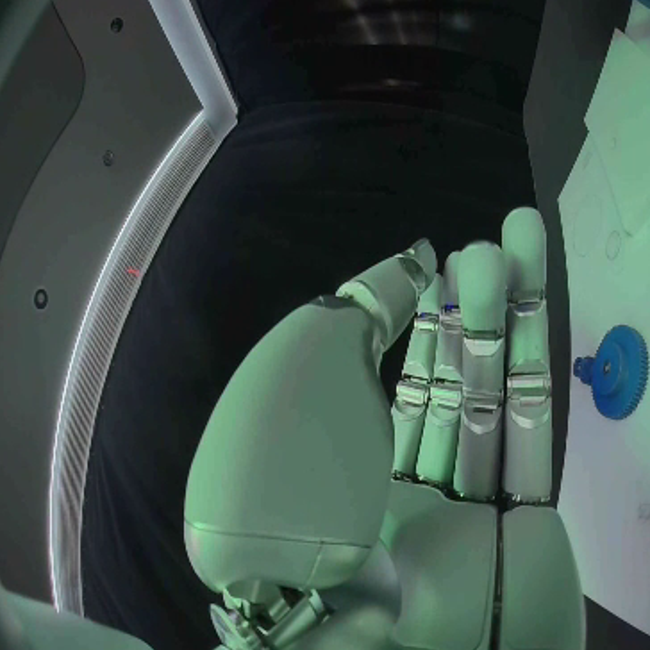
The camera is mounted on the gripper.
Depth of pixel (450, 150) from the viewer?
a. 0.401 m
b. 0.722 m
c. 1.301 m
b.

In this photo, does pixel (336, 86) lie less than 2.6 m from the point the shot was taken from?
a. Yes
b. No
a.

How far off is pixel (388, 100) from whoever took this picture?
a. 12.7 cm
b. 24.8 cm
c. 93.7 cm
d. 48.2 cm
c.

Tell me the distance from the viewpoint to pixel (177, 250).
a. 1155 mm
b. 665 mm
a.

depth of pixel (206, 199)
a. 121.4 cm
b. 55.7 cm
a.

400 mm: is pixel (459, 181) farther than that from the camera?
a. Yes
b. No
a.

